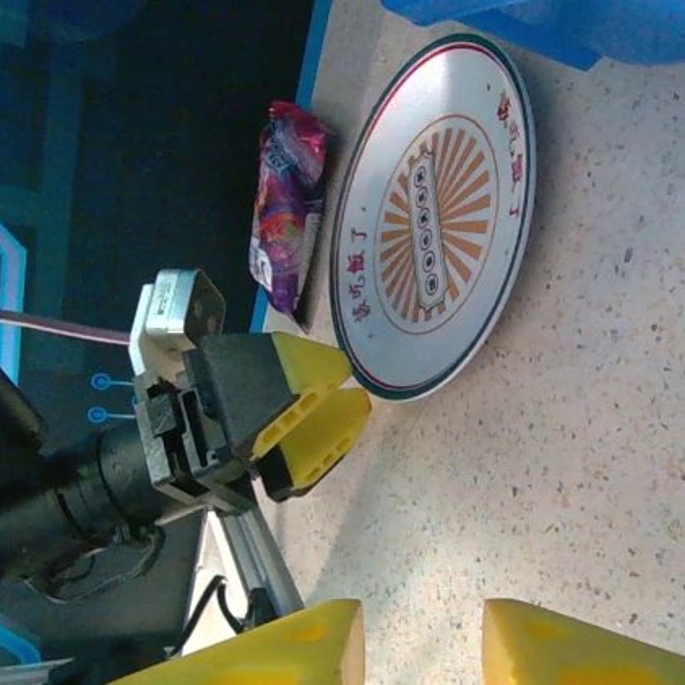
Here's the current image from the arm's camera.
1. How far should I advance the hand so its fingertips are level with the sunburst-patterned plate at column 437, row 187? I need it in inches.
about 10.8 in
